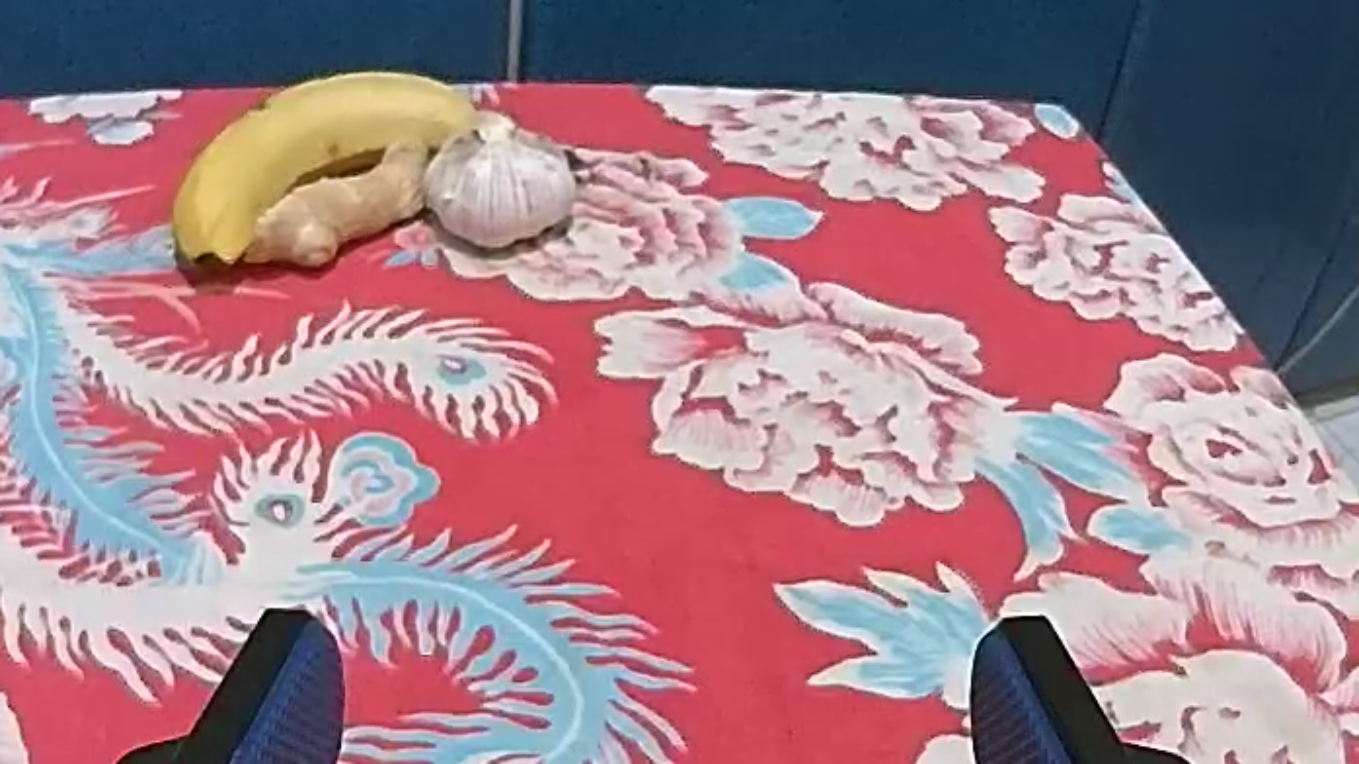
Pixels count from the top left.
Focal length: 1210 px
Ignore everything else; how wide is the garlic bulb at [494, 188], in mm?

Best guess: 52 millimeters.

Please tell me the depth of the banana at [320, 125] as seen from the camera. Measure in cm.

About 45.2 centimeters.

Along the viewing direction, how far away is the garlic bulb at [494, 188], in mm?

424 millimeters or so.

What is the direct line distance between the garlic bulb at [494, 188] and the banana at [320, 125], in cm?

It's about 8.4 centimeters.

